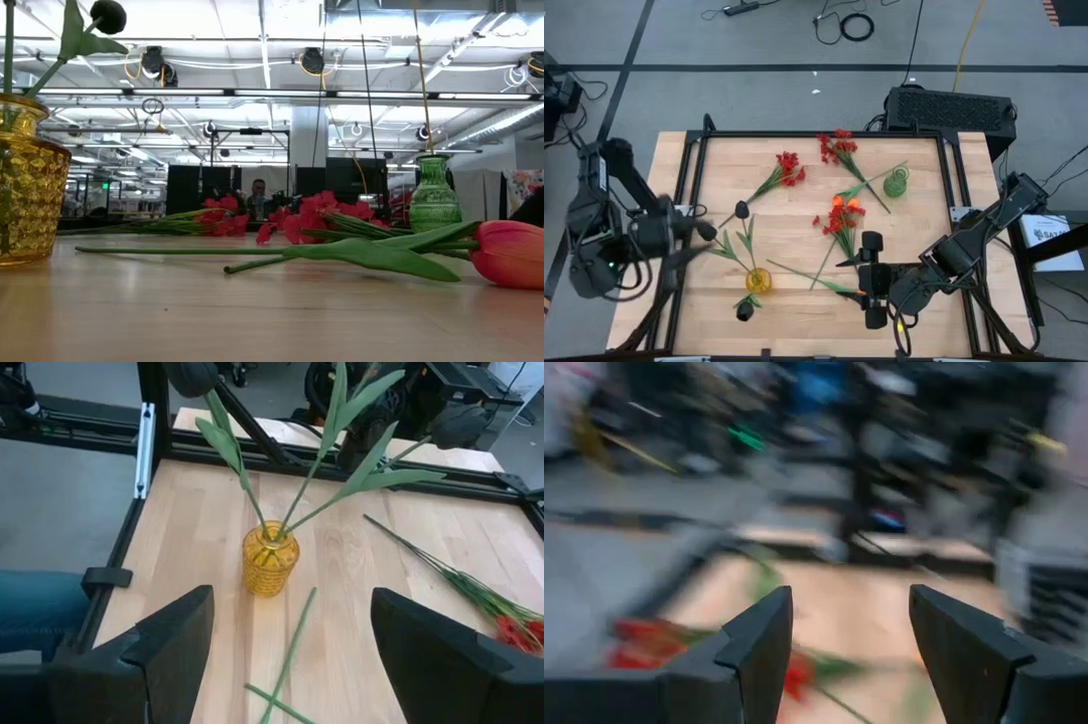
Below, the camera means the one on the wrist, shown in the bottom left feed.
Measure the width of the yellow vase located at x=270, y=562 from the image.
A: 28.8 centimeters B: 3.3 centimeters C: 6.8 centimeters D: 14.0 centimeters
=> C
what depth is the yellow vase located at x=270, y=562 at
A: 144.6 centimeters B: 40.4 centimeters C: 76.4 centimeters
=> B
